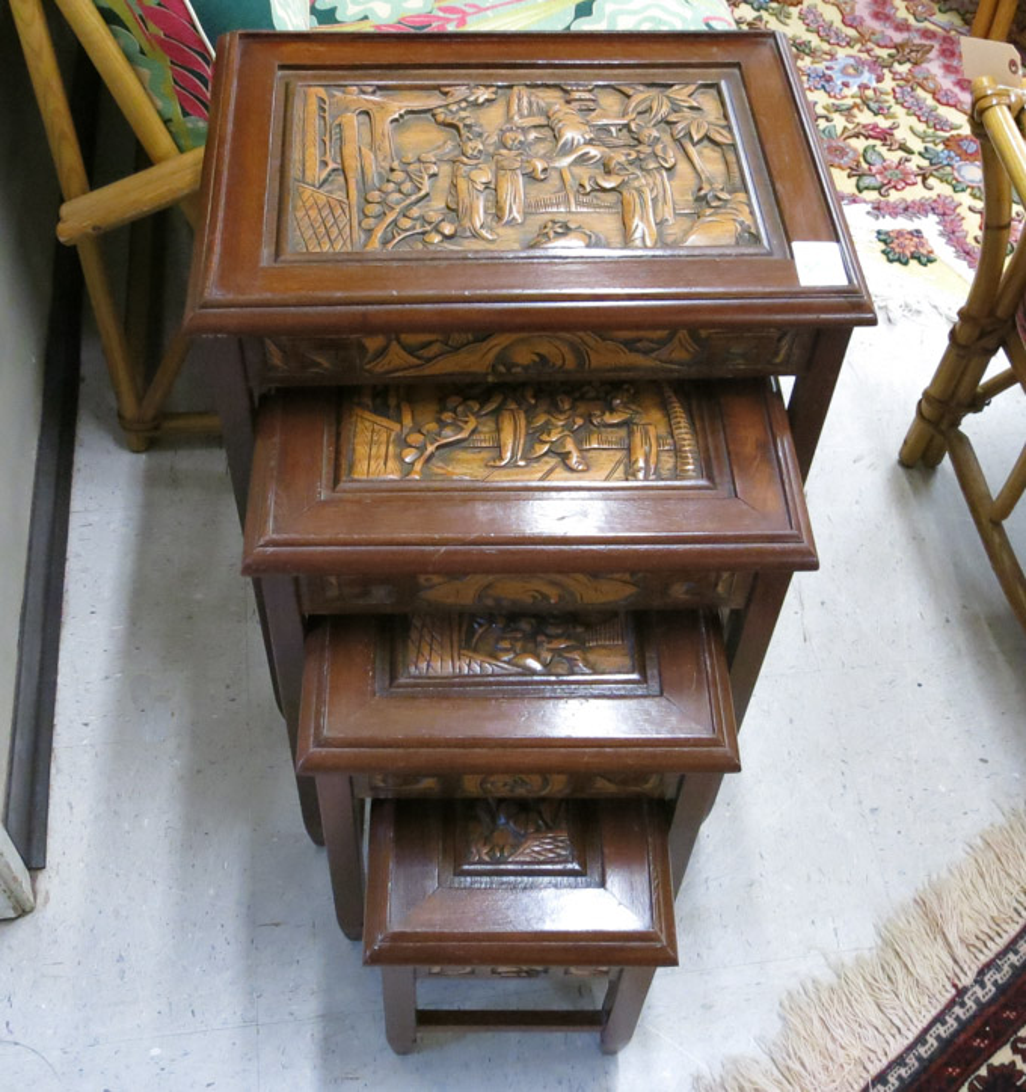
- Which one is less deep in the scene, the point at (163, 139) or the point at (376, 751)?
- the point at (376, 751)
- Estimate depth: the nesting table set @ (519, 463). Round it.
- 148 cm
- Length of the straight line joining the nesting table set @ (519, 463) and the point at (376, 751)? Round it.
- 26 cm
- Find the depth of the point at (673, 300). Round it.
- 144 cm
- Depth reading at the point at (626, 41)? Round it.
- 165 cm
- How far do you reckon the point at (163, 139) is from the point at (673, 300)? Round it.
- 70 cm
